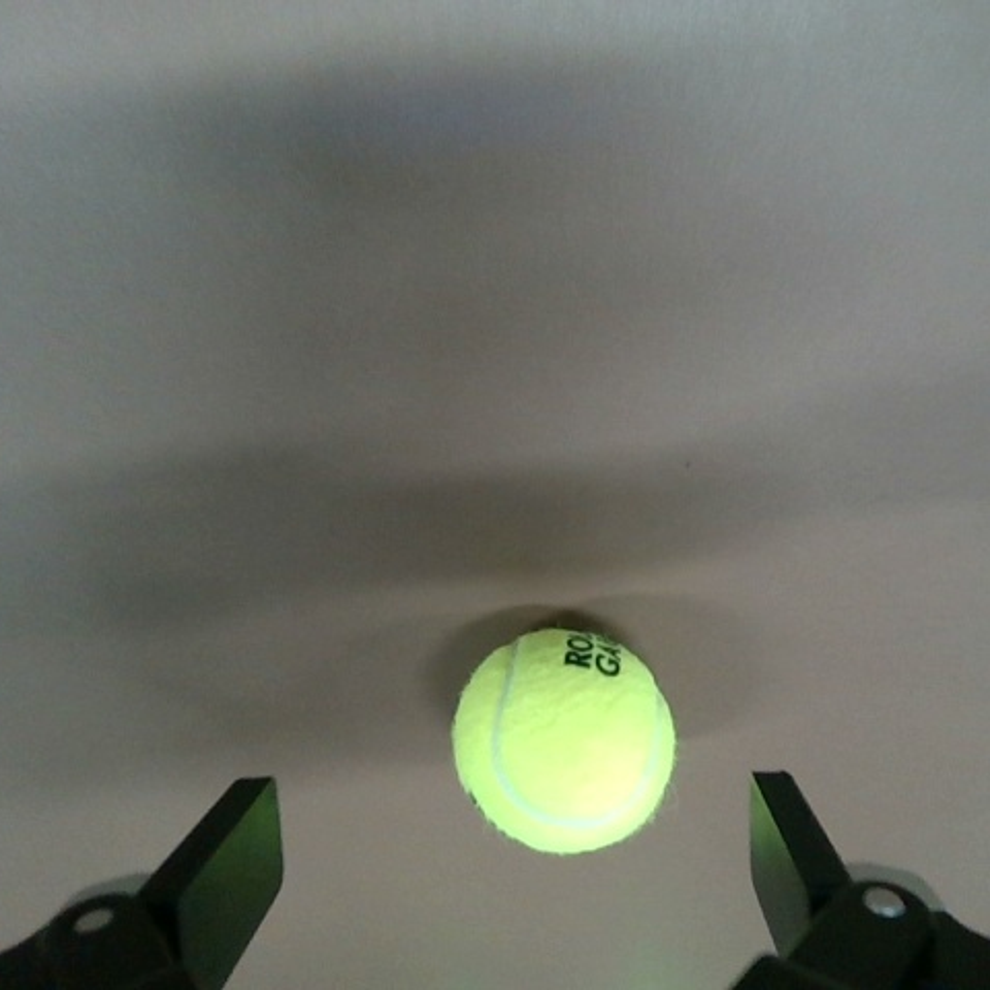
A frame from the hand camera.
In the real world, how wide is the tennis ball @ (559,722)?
0.067 metres.
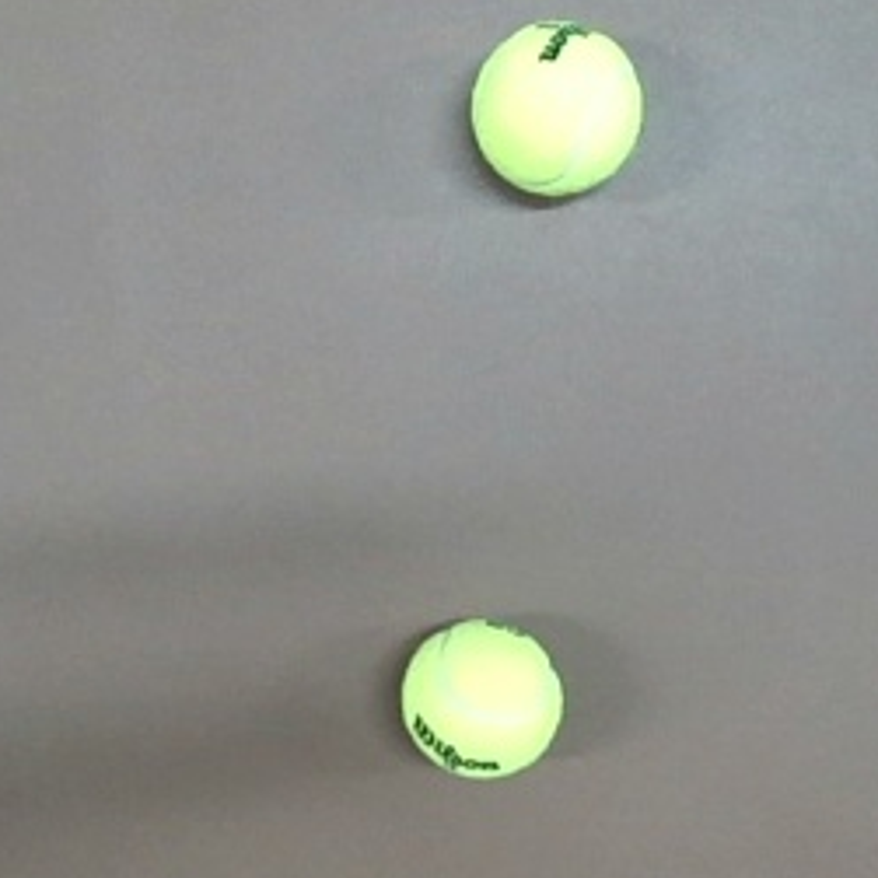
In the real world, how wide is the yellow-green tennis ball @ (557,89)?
0.067 metres.
